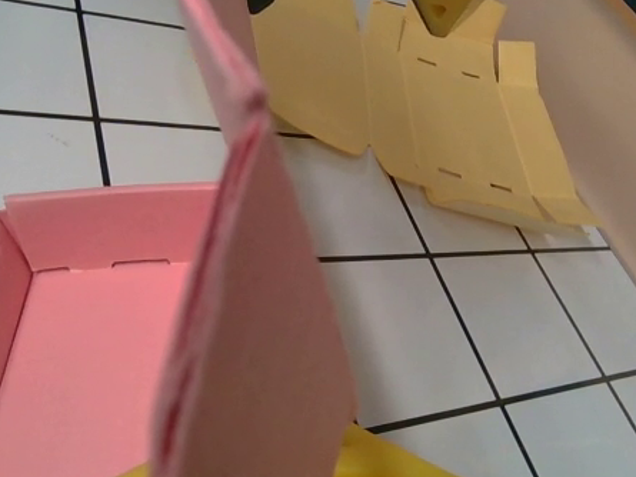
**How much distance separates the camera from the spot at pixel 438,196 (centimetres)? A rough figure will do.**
About 40 cm from the camera.

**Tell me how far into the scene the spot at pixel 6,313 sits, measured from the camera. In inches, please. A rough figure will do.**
About 8 in.

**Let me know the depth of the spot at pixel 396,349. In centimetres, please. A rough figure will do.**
Roughly 32 cm from the viewpoint.

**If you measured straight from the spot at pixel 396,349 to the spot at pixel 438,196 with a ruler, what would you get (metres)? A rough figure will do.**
Somewhere around 0.13 m.

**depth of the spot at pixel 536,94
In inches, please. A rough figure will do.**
About 21 in from the camera.

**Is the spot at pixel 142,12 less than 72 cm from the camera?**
yep

